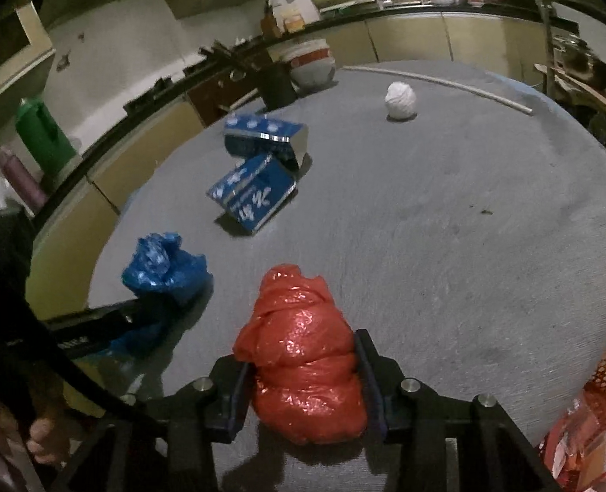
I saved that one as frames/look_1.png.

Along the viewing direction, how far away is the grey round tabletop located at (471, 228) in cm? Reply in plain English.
Its depth is about 16.2cm.
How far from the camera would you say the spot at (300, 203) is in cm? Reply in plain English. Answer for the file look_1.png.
It's roughly 25.1cm from the lens.
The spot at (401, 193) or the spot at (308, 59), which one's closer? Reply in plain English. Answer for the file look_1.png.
The spot at (401, 193) is the nearer one.
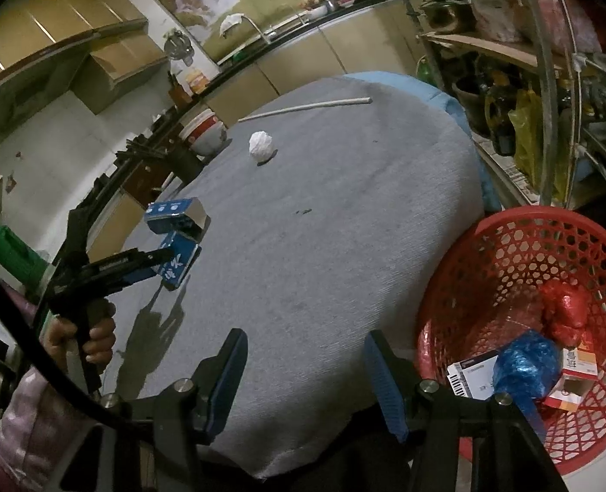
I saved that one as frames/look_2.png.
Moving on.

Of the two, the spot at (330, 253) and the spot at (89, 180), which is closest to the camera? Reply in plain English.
Looks like the spot at (330, 253).
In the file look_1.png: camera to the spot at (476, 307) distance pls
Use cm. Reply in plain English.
I'd say 12.6cm.
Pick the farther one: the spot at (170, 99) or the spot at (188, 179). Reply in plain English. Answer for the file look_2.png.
The spot at (170, 99) is further.
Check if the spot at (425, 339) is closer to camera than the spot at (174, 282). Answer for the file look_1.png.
Yes.
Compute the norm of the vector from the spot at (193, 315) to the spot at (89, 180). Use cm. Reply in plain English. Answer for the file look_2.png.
It comes to 152.5cm.
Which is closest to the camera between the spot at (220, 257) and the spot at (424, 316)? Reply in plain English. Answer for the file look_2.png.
the spot at (424, 316)
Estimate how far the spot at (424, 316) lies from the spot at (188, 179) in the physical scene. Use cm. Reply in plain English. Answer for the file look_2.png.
~64.5cm
